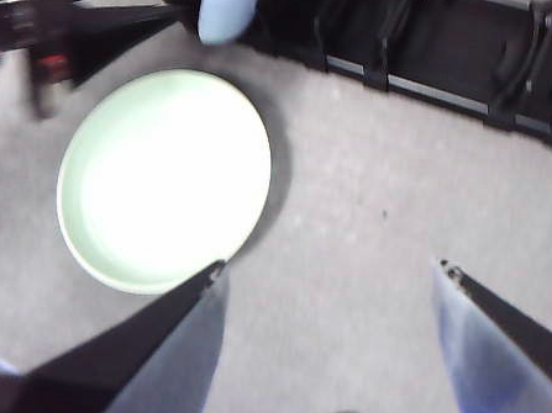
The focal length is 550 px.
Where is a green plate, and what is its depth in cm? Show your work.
Position in the image: (163, 178)
Edge pixels: (62, 230), (264, 128)
Size in pixels = √((264 − 62)² + (230 − 128)²) = 226 px
True size ≈ 19.7 cm
Distance from the camera = focal length × true size ÷ size in pixels = 550 × 19.7 ÷ 226 = 47.9 cm
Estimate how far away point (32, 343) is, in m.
0.49
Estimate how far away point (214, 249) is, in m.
0.49
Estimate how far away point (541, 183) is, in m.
0.45
